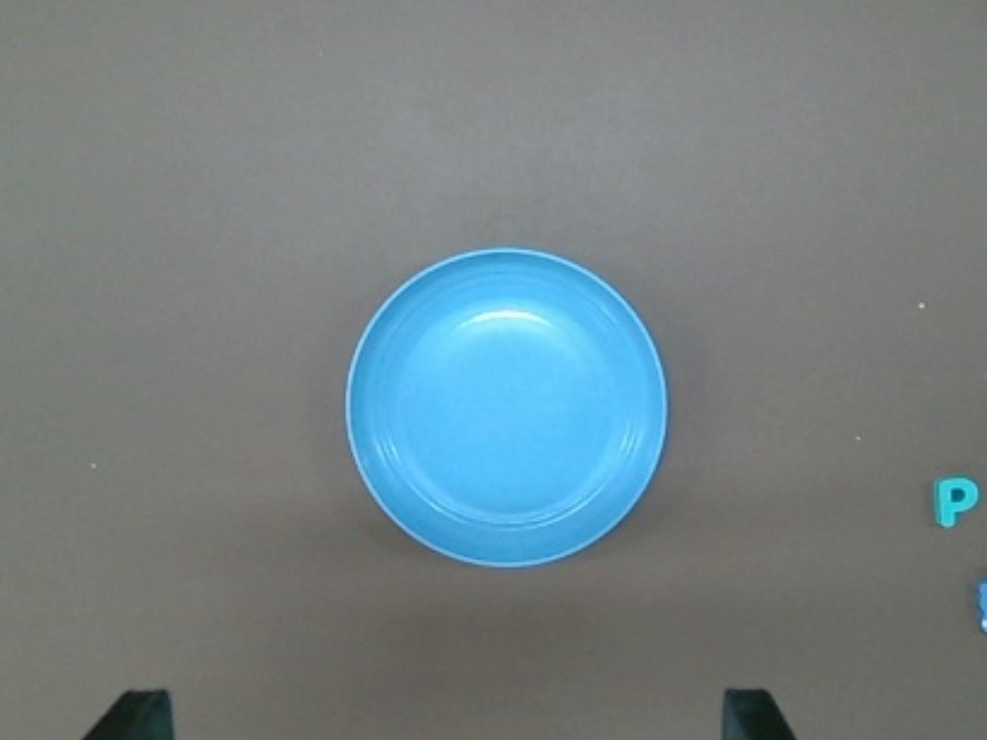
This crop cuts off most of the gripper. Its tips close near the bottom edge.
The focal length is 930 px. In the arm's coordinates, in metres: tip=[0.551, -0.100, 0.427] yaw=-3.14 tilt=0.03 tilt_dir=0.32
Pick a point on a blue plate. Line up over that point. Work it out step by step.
Blue plate: pixel (505, 383)
Spot straight below the gripper: (511, 392)
Offset right in the image ≈ -0.004 m
Offset up in the image ≈ 0.006 m
Image right, in the arm's axes = (cos(yaw), sin(yaw)) = (cos(-3.14), sin(-3.14)) = (-1.000, -0.002)
Image up, in the arm's axes = (-sin(yaw), cos(yaw)) = (0.002, -1.000)
Move = offset right · image right + offset up · image up = -0.004 · (-1.000, -0.002) + 0.006 · (0.002, -1.000) = (0.004, -0.006) m
Target = tip + move = (0.551, -0.100) + (0.004, -0.006) = (0.555, -0.106) m
Distance to move = √(0.004² + (-0.006)²) = 0.007 m
Lined up already (within 0.02 m)? 0.007 < 0.02, so yes
